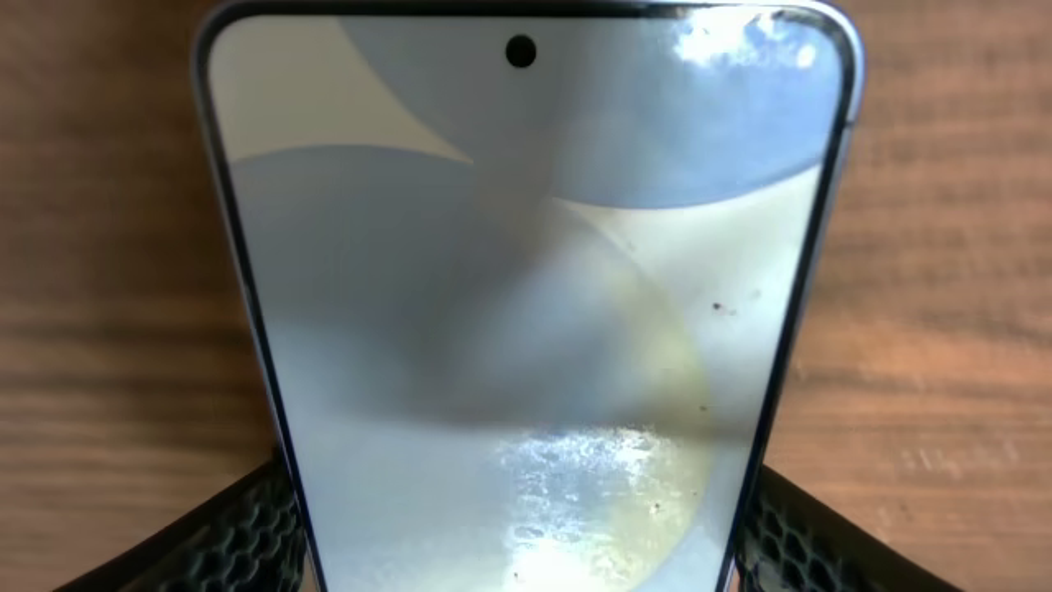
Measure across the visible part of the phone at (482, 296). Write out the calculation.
Actual size ≈ 8.0 cm
Opposite edges: (245, 296), (804, 296)
Size in pixels = 804 - 245 = 559 px
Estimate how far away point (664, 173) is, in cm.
6.8
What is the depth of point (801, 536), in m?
0.072
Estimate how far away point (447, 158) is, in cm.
6.8
